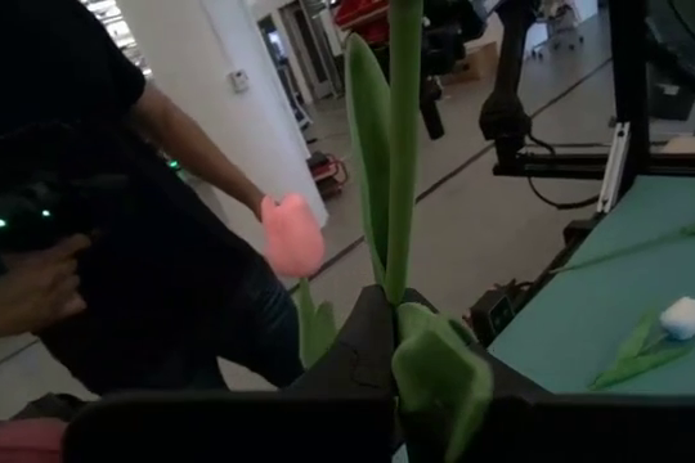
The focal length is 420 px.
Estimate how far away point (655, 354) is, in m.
0.42
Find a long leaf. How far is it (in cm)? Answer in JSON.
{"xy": [367, 88], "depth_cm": 9.9}
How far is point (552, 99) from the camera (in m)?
3.74
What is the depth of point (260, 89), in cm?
245.3
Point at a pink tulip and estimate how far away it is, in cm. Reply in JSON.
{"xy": [295, 248], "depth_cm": 22.2}
